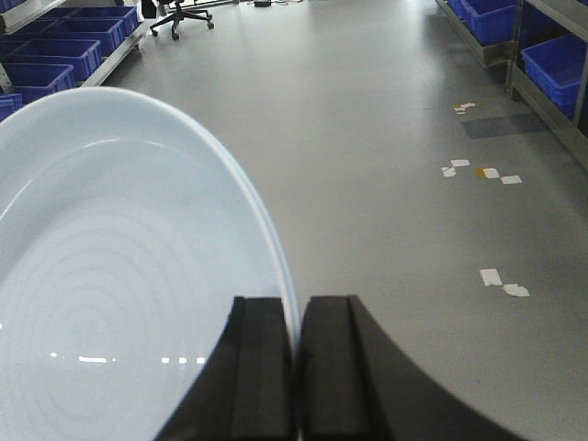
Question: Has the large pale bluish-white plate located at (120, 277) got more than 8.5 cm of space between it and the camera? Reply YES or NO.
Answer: YES

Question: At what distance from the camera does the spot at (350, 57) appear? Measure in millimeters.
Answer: 3062 mm

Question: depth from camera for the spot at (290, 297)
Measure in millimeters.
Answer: 112 mm

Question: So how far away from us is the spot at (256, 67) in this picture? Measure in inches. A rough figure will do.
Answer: 127 in

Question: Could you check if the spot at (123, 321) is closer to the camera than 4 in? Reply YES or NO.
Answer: NO

